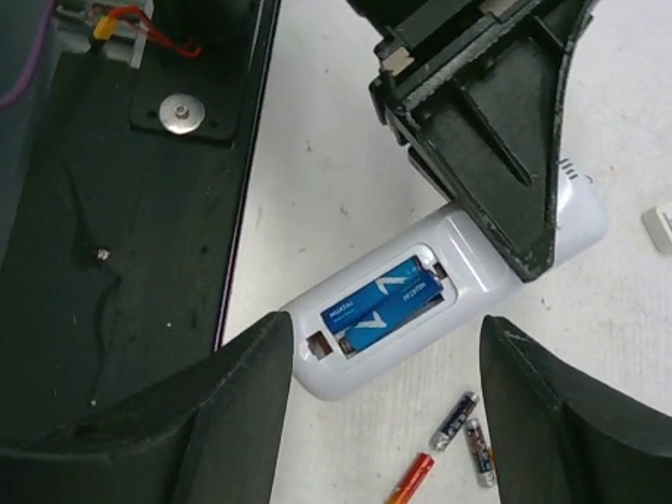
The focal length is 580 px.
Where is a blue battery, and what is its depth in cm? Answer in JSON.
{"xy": [400, 278], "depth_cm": 22.5}
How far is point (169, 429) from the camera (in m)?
0.075
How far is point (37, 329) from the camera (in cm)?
34.5
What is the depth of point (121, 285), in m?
0.361
